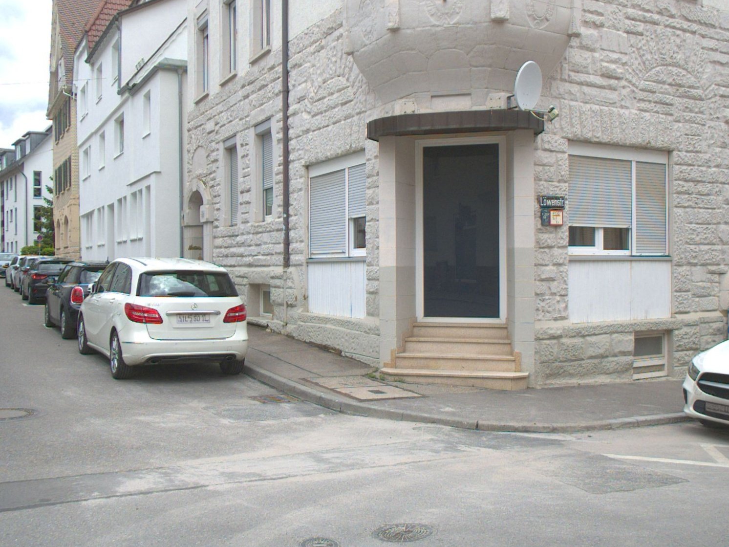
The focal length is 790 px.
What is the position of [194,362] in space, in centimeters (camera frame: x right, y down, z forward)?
(-225, 113, 1041)

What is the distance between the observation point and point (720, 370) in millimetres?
7951

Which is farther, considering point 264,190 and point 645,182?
point 264,190

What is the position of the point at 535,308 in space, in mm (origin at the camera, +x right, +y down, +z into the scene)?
(2182, 429, 10112)

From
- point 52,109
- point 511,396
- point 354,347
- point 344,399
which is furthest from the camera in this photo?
point 52,109

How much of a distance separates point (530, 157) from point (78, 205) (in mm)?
37862

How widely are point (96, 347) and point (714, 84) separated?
10348mm

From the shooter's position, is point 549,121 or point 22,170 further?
point 22,170

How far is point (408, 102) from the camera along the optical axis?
1032 centimetres

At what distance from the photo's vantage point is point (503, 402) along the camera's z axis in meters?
9.14

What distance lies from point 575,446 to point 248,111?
1076 cm

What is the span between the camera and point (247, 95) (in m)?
16.2

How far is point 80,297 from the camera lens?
14622 mm

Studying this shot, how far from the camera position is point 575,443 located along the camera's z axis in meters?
7.58

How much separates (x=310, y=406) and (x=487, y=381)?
7.67ft

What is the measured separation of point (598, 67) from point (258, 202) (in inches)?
294

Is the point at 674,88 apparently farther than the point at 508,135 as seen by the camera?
Yes

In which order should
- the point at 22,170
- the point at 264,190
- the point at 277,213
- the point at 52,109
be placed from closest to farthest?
the point at 277,213 → the point at 264,190 → the point at 52,109 → the point at 22,170

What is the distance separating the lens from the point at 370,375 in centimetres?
1062

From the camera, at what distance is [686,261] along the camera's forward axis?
12.0m

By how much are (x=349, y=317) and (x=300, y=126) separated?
139 inches

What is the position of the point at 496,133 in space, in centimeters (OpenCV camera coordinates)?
(172, -174, 1032)

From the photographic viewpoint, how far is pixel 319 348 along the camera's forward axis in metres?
12.7
